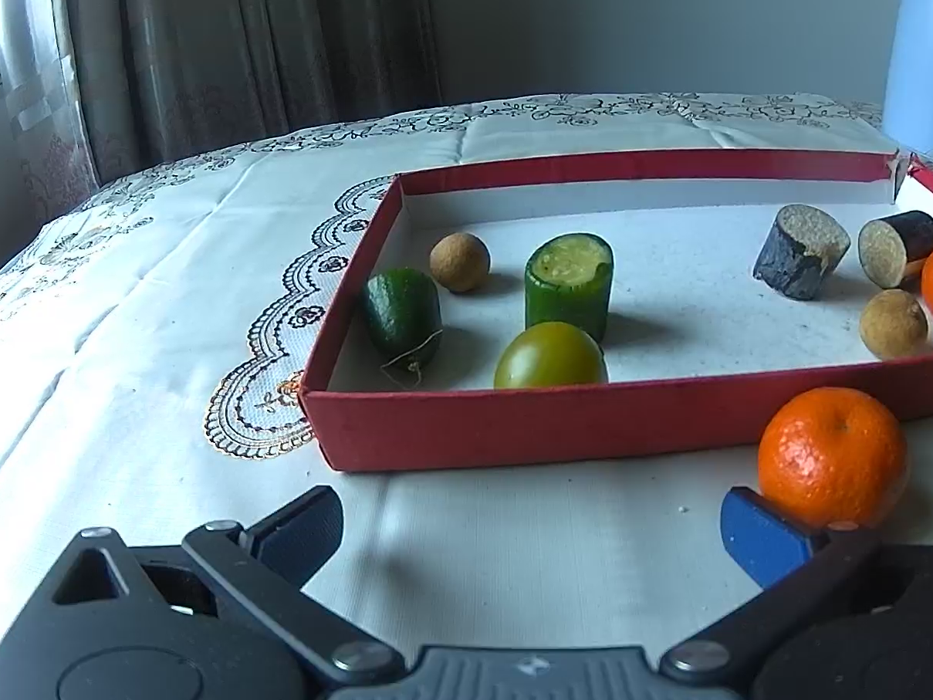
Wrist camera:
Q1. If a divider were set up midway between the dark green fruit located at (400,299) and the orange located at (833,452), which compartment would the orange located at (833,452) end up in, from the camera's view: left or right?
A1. right

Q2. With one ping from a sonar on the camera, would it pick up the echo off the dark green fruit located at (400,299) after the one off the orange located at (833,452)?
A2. yes

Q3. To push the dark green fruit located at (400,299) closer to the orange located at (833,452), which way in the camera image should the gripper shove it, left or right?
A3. right

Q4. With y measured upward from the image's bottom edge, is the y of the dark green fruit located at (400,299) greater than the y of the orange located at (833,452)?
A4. yes

